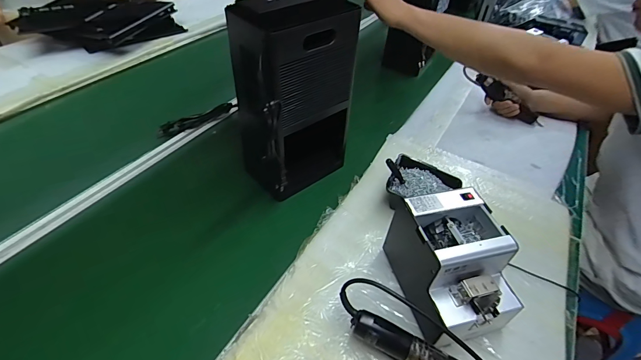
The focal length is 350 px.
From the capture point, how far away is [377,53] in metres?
1.35

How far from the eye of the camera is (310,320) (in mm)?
535

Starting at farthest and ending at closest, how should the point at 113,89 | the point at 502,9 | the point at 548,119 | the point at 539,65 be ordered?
the point at 502,9 → the point at 113,89 → the point at 548,119 → the point at 539,65

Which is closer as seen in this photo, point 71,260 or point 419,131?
point 71,260

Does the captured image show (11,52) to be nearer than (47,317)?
No

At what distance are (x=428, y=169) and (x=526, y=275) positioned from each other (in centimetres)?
25.9

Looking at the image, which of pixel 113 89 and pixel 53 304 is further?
pixel 113 89

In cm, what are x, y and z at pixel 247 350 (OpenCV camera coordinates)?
(-10.2, 24.1, 49.6)

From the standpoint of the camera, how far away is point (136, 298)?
0.72m

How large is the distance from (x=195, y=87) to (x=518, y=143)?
0.98 metres

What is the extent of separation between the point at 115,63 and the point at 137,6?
35.0 cm

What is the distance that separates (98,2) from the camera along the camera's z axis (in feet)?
4.32

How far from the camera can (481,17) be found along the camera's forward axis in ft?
4.92

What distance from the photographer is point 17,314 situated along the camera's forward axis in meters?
0.60

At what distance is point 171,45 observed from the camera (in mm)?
1303

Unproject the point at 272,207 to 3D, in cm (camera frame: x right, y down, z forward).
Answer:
(-10.2, 5.8, 75.0)

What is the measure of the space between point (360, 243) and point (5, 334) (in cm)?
61.2

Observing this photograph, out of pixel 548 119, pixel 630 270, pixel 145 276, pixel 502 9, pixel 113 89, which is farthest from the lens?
pixel 502 9

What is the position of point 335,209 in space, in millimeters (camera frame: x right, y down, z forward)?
(31, 59, 708)

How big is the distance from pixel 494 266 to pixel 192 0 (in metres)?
1.50

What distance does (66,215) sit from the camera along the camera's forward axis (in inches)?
26.62

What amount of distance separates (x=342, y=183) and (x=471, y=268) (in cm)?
35.0

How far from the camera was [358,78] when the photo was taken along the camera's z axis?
4.875 feet
